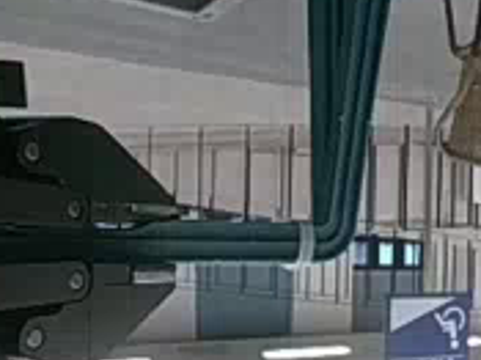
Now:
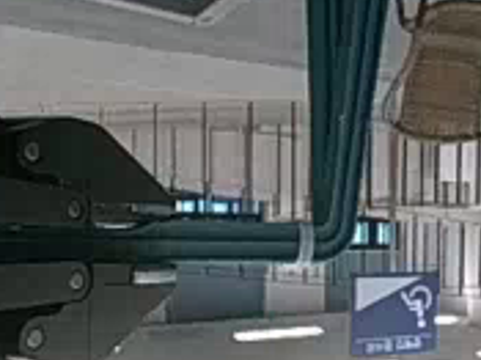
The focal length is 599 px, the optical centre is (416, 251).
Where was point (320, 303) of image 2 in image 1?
[348, 323]
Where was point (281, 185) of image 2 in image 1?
hidden
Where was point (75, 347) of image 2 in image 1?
on the gripper
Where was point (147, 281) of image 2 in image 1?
on the gripper
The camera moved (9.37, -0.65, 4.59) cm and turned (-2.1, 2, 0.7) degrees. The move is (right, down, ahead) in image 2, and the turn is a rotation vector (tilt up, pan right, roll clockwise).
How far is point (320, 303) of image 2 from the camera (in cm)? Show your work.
Same point in image 1: (348, 323)
Lens distortion: small
With the camera's turn undone = (348, 323) rotated by (2.1, -2, -0.7) degrees = (328, 302)
Disparity in x = 328 − 320 = 8 px, too small to triangulate
Estimated depth ≈ 867.7 cm
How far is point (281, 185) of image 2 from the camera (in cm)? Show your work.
Same point in image 1: hidden, so can't triangulate
Estimated depth ≈ 539.3 cm
